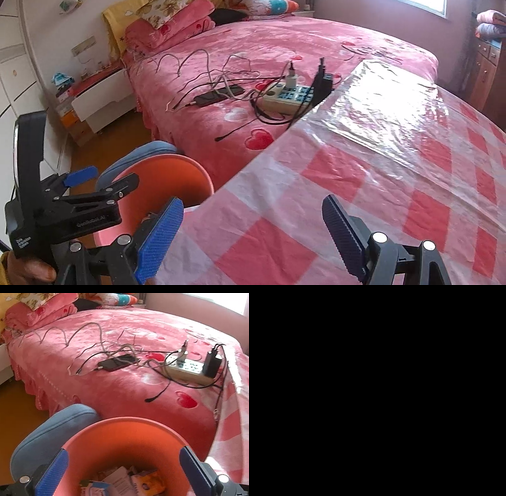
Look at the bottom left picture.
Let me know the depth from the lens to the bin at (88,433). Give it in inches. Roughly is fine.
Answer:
8 in
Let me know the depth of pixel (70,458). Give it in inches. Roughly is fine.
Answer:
8 in
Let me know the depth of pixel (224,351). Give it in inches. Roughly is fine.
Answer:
15 in
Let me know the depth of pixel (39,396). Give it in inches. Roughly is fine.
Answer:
24 in
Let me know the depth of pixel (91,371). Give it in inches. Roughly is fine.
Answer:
16 in
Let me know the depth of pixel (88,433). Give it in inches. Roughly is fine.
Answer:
8 in
